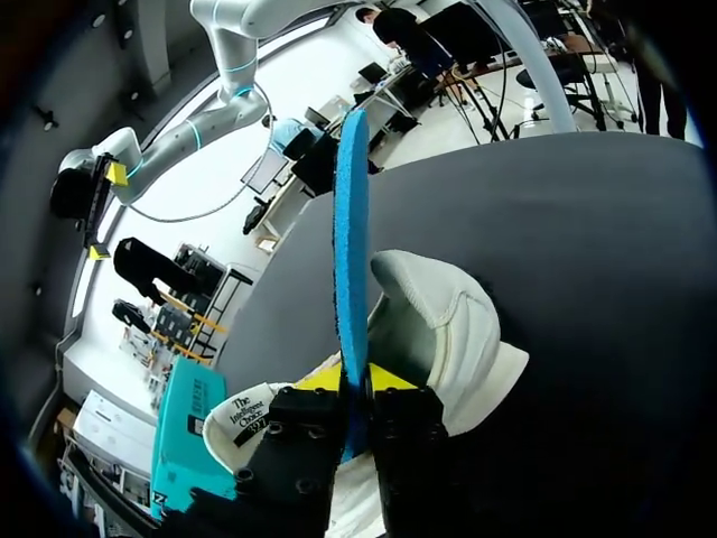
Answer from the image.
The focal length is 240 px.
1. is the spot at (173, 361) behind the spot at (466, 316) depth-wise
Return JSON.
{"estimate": true}
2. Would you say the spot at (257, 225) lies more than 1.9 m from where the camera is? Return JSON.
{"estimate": true}
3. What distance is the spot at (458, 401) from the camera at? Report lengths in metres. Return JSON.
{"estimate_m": 0.10}
